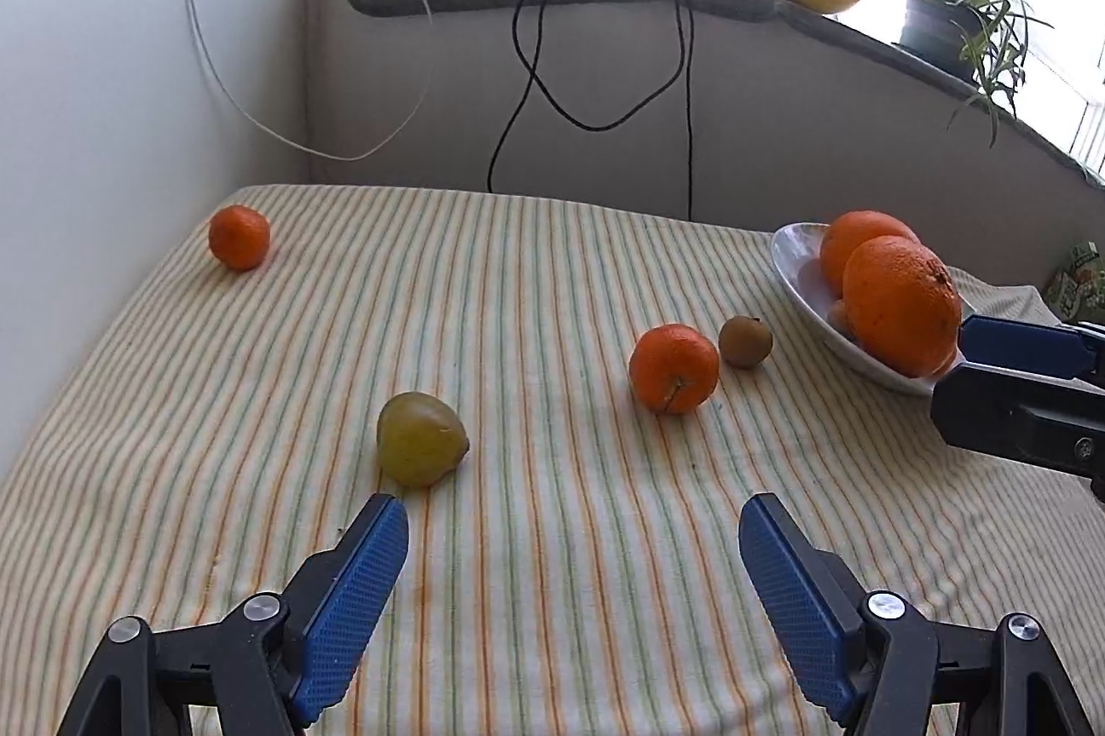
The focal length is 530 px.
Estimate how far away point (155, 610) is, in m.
0.113
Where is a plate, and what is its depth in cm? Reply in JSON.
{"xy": [795, 250], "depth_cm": 31.1}
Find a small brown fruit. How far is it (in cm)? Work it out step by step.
Location: (747, 342)
Edge pixels: (725, 323), (762, 361)
Apparent size = √((762 − 725)² + (361 − 323)²) = 53 px
Real size ≈ 2.6 cm
Distance = focal length × real size / apparent size = 530 × 2.6 / 53 = 26.0 cm
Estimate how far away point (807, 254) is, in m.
0.317
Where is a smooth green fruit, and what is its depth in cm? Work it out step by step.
Location: (420, 434)
Edge pixels: (422, 393), (422, 486)
Apparent size = 486 − 393 = 93 px
Real size ≈ 3.2 cm
Distance = focal length × real size / apparent size = 530 × 3.2 / 93 = 18.2 cm
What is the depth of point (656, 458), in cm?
20.2
